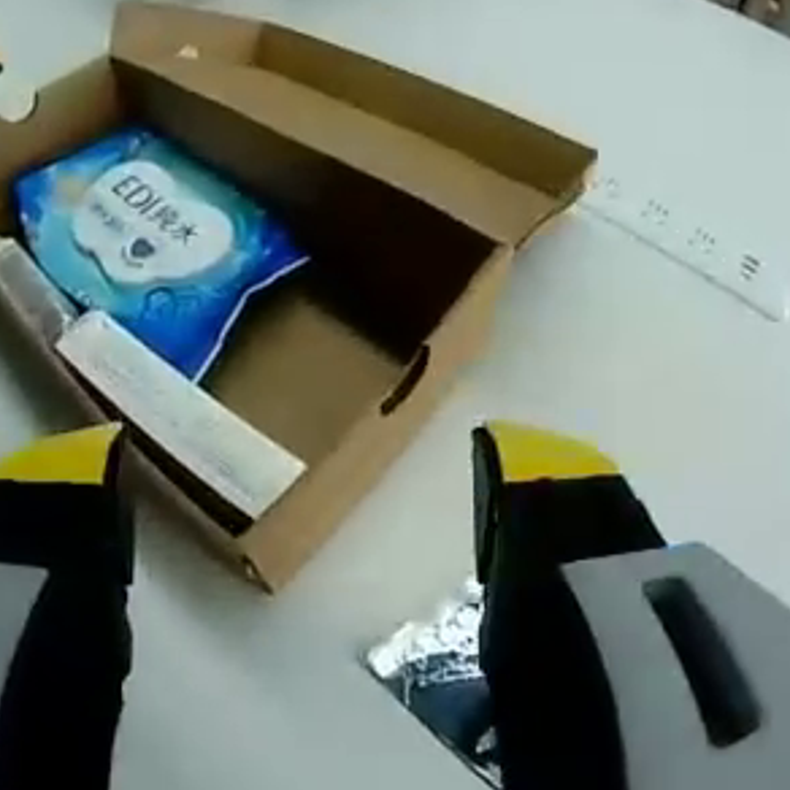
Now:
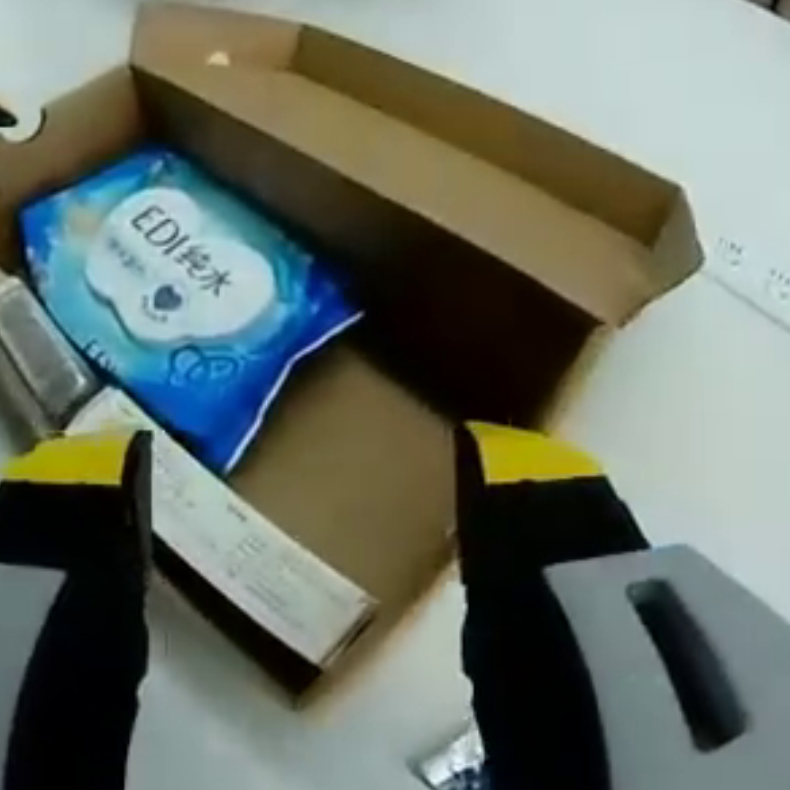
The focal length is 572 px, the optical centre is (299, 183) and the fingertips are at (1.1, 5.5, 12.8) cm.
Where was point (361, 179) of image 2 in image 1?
[309, 144]
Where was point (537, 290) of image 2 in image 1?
[450, 224]
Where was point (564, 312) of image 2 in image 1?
[471, 239]
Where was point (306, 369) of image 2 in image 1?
[260, 301]
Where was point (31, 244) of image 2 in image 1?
[24, 210]
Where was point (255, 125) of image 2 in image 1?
[220, 102]
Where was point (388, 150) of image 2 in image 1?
[337, 125]
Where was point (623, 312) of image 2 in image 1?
[520, 236]
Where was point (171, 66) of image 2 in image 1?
[146, 56]
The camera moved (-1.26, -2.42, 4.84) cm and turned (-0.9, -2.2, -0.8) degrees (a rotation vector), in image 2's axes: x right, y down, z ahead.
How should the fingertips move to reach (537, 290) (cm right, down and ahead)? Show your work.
In image 1: (450, 224)
Lens distortion: too large to triangulate
Estimated depth ~ 18.5 cm
Right of the camera ~ 8.3 cm
Down from the camera ~ 3.8 cm
From the fingertips = (right, down, depth) - fingertips = (8.3, 3.8, 18.5) - (1.1, 5.5, 12.8) = (7.2, -1.7, 5.7) cm
Between the fingers? no
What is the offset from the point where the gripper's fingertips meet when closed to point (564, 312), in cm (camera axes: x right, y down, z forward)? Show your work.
In image 1: (471, 239)
Lens distortion: too large to triangulate
Estimated depth ~ 17.8 cm
Right of the camera ~ 9.1 cm
Down from the camera ~ 4.4 cm
From the fingertips = (right, down, depth) - fingertips = (9.1, 4.4, 17.8) - (1.1, 5.5, 12.8) = (8.0, -1.1, 5.0) cm
Between the fingers? no
